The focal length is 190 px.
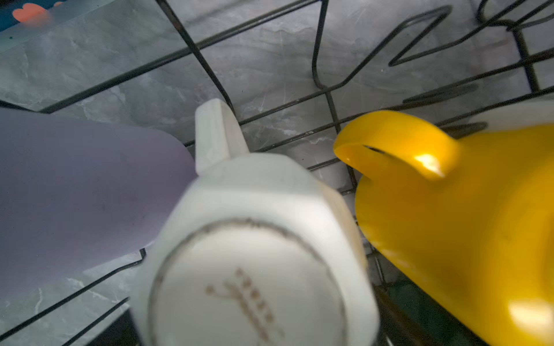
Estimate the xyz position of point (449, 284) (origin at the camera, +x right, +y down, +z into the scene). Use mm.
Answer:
(66, 37, 69)

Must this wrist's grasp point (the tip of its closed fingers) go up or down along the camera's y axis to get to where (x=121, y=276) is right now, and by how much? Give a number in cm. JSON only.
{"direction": "down", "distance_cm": 4.5}

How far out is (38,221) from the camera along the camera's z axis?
0.06 meters

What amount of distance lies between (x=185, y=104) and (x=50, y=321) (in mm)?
255

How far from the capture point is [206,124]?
8.0 cm

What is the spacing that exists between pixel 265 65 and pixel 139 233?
0.16m

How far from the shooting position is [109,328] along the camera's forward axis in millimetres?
63

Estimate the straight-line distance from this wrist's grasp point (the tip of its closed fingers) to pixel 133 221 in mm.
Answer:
73

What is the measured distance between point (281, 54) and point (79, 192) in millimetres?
172

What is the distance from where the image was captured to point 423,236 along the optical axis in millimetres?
78

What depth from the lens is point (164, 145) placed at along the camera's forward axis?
131 mm

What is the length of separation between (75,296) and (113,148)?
206 mm

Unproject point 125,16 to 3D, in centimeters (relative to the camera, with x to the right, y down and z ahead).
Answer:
(-13.4, -14.3, 18.6)

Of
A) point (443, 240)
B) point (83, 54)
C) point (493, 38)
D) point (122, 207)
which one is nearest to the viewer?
point (443, 240)

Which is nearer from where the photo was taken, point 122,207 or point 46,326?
point 122,207

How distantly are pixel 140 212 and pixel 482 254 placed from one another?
0.453ft

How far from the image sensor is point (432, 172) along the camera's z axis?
0.07 meters

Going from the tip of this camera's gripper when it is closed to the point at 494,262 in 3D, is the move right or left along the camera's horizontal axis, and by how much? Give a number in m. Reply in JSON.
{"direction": "right", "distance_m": 0.067}

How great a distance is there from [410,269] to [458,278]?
0.103 feet

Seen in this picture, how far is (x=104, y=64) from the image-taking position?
0.19 metres

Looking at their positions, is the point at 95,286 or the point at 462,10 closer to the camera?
the point at 462,10

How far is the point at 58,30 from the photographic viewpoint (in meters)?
0.19

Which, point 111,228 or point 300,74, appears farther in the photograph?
point 300,74

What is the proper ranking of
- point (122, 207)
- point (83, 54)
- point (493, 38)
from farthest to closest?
1. point (83, 54)
2. point (493, 38)
3. point (122, 207)

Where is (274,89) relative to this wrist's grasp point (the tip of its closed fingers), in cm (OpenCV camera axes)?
(0.8, -12.4, 8.3)

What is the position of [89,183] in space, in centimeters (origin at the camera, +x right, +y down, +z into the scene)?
(-7.1, 0.3, 7.8)

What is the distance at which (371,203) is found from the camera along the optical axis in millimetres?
123
